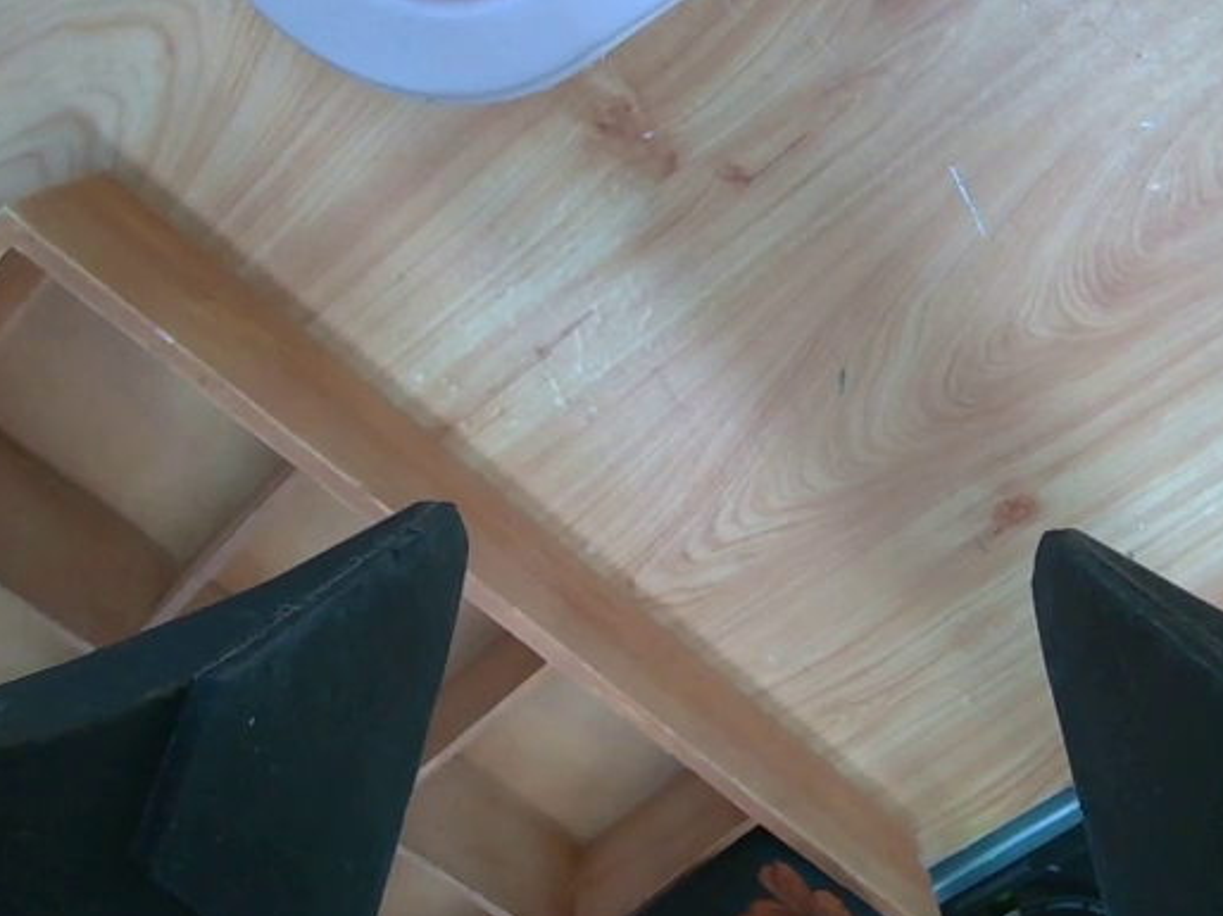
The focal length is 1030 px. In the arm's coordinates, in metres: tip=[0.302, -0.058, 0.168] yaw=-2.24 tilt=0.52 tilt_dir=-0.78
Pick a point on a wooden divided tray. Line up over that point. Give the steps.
Wooden divided tray: at (103, 443)
Going straight down, the gripper lands at: (717, 281)
Error right in the image ≈ -0.180 m
Error up in the image ≈ -0.048 m
Image right, in the arm's axes = (cos(yaw), sin(yaw)) = (cos(-2.24), sin(-2.24)) = (-0.620, -0.784)
Image up, in the arm's axes = (-sin(yaw), cos(yaw)) = (0.784, -0.620)
Move = error right × image right + error up × image up = -0.180 × (-0.620, -0.784) + (-0.048) × (0.784, -0.620) = (0.074, 0.171) m
Goal = tip + move = (0.302, -0.058) + (0.074, 0.171) = (0.376, 0.113) m
Length of the move = √(0.074² + 0.171²) = 0.186 m
Already lined up (within 0.02 m)? 0.186 ≥ 0.02, so no
